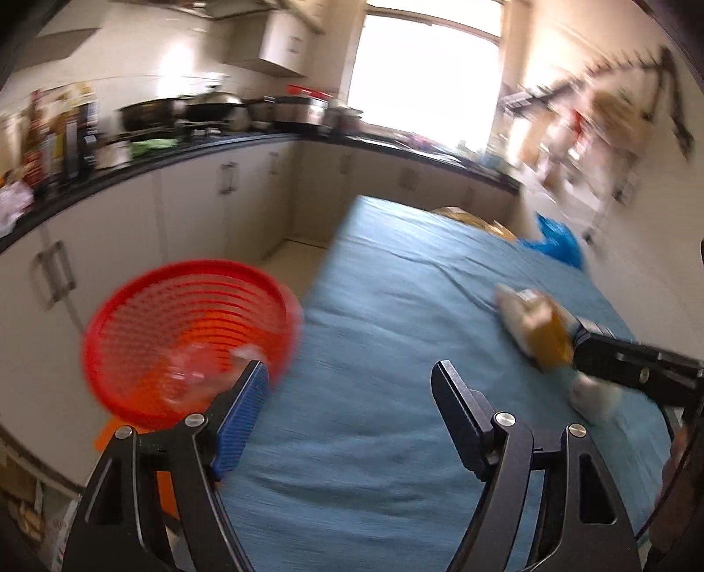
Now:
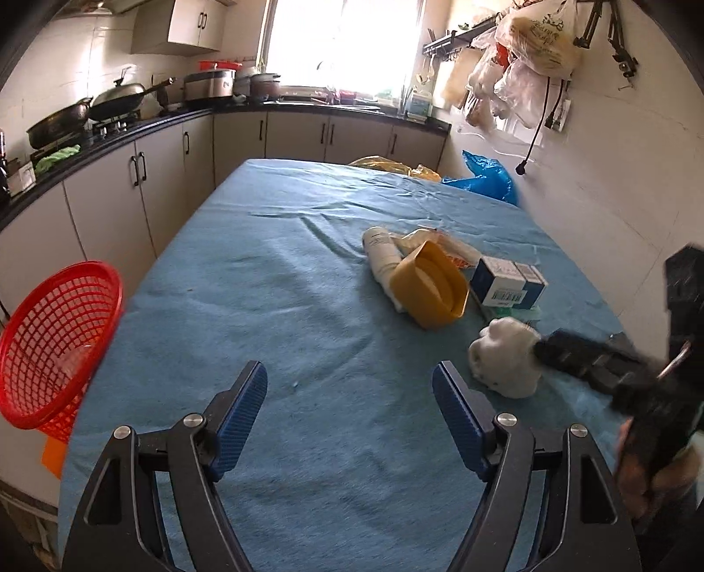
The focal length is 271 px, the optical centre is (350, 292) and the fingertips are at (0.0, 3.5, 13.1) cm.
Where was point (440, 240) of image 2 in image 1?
[549, 303]
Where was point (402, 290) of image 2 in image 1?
[536, 340]
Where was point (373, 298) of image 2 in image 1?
[507, 344]
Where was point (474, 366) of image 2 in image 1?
[574, 400]
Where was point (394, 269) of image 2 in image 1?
[526, 323]
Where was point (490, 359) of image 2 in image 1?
[589, 394]
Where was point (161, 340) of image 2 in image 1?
[357, 358]
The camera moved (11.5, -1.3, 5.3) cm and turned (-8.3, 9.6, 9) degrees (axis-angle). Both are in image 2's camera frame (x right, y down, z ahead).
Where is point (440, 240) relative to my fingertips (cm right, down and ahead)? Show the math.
Match in image 1: (549, 303)
Lens distortion: too large to triangulate
Estimated depth: about 27.6 cm
Right of the camera: about 9.7 cm
Down from the camera: about -5.6 cm
Offset = (right, down, depth) - fingertips = (9.7, -5.6, 27.6) - (0.0, 3.5, 13.1) = (9.7, -9.1, 14.5) cm
Between the fingers? no
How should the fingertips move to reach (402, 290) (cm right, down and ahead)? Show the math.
Match in image 1: (536, 340)
Lens distortion: too large to triangulate
Estimated depth: about 21.1 cm
Right of the camera: about 4.2 cm
Down from the camera: about -0.1 cm
Offset = (right, down, depth) - fingertips = (4.2, -0.1, 21.1) - (0.0, 3.5, 13.1) = (4.2, -3.6, 8.0) cm
Between the fingers? no
